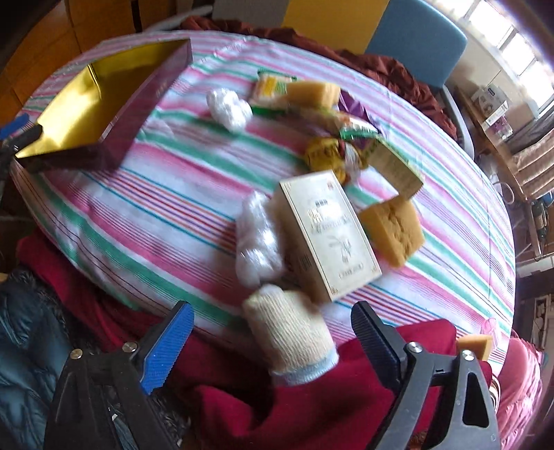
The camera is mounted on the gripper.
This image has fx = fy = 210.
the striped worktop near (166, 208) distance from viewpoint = 18.5 centimeters
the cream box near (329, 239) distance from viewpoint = 14.8 centimeters
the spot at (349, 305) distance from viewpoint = 18.8 centimeters
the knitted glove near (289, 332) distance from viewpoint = 13.3 centimeters
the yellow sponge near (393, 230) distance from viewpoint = 18.6 centimeters
